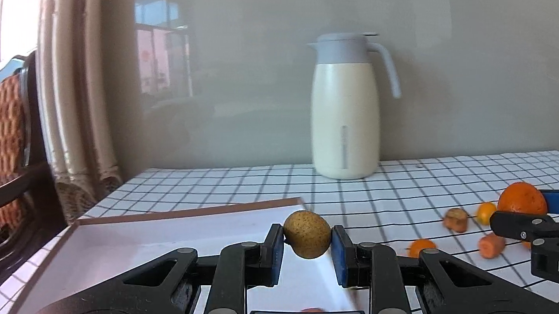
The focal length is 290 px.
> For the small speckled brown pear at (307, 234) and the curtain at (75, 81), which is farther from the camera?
That would be the curtain.
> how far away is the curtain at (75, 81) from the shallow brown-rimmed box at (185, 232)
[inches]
approx 20.9 in
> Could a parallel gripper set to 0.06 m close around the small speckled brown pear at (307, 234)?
Yep
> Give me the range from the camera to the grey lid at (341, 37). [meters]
I'd estimate 0.487 m.
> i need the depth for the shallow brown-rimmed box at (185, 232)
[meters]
Looks like 0.357 m.
